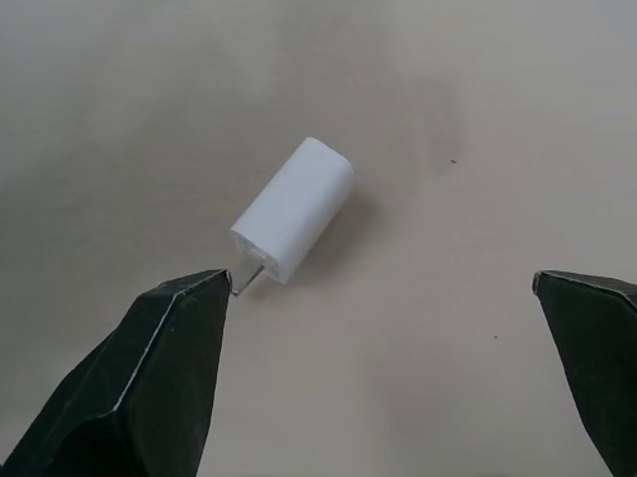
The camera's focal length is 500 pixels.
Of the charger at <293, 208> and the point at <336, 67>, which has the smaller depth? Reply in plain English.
The charger at <293, 208> is closer.
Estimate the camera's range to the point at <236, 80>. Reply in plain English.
Close to 0.232m.
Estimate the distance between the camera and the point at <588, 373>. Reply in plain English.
Looks like 0.082m.
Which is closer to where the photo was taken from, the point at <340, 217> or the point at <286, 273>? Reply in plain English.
That would be the point at <286, 273>.
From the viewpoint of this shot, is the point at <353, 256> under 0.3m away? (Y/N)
Y
